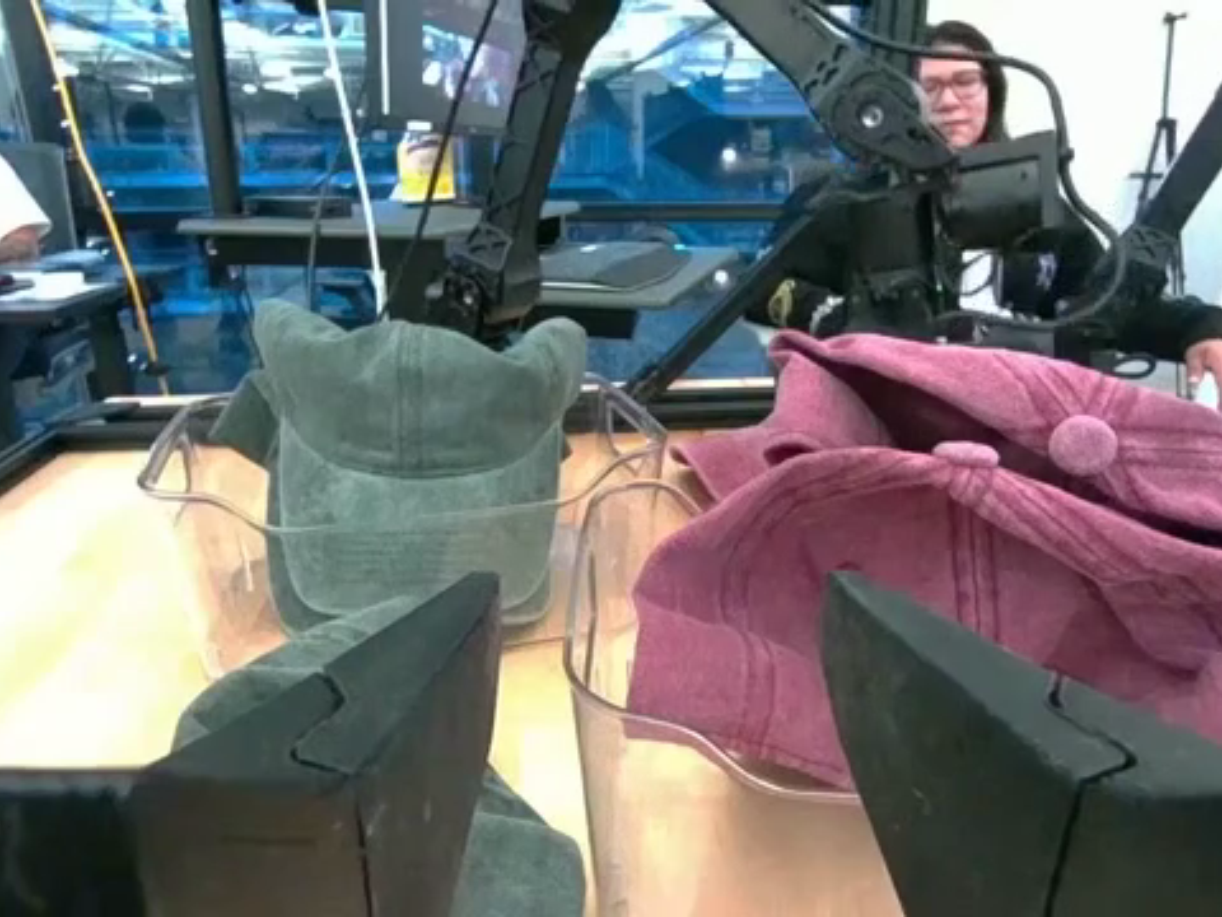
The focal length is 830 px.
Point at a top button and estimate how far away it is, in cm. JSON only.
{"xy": [1083, 444], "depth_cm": 23.6}
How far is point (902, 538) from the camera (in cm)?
24.8
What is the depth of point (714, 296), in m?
0.818
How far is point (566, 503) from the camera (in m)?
0.445
